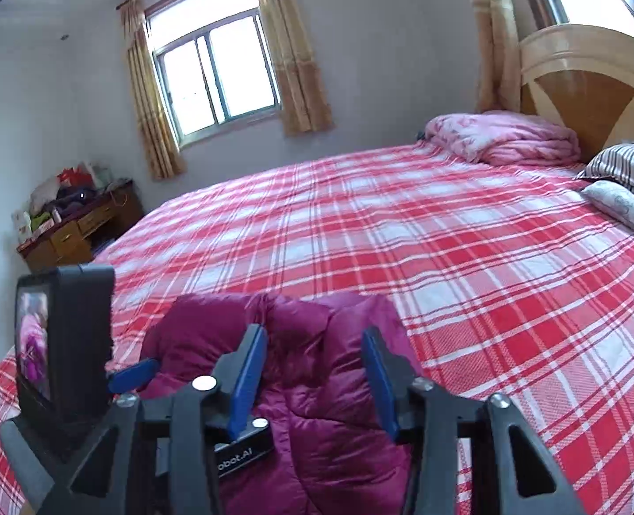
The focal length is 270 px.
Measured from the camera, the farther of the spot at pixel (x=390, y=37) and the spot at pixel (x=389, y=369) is the spot at pixel (x=390, y=37).
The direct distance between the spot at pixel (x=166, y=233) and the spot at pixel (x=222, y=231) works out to 0.267 meters.
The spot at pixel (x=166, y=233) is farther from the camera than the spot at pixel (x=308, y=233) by 0.252 meters.
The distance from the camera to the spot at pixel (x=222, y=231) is 0.625 meters.
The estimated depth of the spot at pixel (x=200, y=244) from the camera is 0.587 meters.
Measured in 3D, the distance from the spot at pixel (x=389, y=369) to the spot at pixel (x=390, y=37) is 2.237 meters.
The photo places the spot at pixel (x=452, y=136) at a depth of 0.754 meters.
